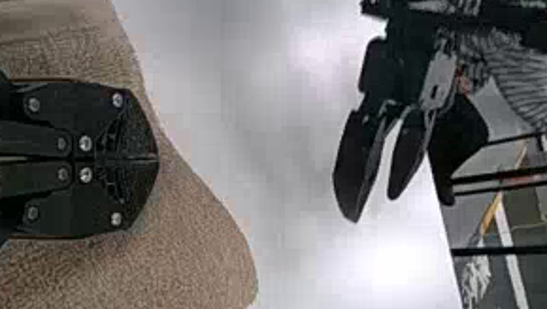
[request] Give the 3D distance separating the surface at <206, 17> and the surface at <51, 17>. Report lengths in centimeters. No need to be exact.
[reply] 13cm.
[request] The surface at <219, 187> and the surface at <161, 274>: which one is nearer to the camera?
[reply] The surface at <161, 274>.
[request] whats closer to the camera the surface at <61, 53> or the surface at <206, 17>
[reply] The surface at <61, 53>.
